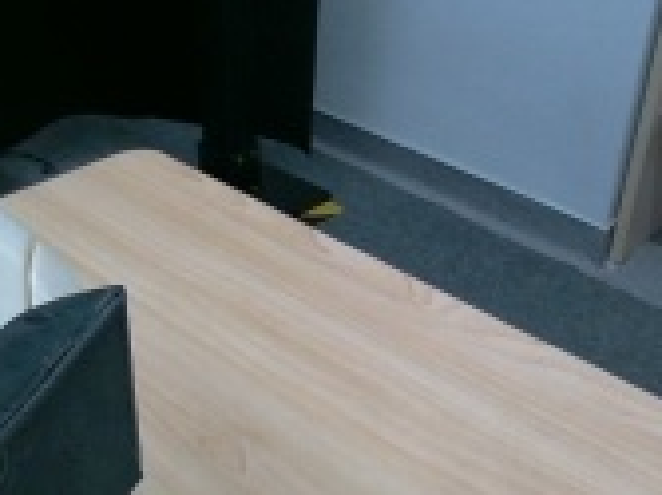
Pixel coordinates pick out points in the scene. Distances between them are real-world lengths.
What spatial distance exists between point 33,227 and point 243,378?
21.4cm

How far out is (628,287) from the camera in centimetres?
157.1

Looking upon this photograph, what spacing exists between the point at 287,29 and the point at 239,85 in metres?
0.142

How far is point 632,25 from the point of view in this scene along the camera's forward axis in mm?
1422

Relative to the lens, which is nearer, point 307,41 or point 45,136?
point 307,41

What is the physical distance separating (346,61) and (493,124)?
38.1 cm

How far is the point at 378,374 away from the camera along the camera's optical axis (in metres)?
0.471

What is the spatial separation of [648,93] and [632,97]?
1.09 inches

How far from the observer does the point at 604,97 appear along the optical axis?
1.512m

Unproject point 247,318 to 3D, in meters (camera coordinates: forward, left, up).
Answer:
(0.510, 0.048, -0.042)

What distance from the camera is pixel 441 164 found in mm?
1812

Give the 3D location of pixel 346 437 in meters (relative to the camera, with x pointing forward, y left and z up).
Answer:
(0.430, -0.009, -0.095)

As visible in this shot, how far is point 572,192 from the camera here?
163.5 cm

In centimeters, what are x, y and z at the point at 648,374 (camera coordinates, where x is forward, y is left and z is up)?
(136.5, -51.7, -20.7)

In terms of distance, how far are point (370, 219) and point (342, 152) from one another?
0.953 ft

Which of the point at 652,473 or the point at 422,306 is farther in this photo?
the point at 422,306

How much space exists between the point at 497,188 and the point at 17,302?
1566 millimetres

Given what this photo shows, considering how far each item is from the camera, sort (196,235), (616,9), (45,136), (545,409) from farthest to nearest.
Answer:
(45,136)
(616,9)
(196,235)
(545,409)

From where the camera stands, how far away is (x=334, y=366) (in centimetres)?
47.7

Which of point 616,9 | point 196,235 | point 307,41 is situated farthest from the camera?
point 307,41

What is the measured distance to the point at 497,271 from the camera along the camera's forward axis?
160.9 centimetres

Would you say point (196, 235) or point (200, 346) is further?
point (196, 235)

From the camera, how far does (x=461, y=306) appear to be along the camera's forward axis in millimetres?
523
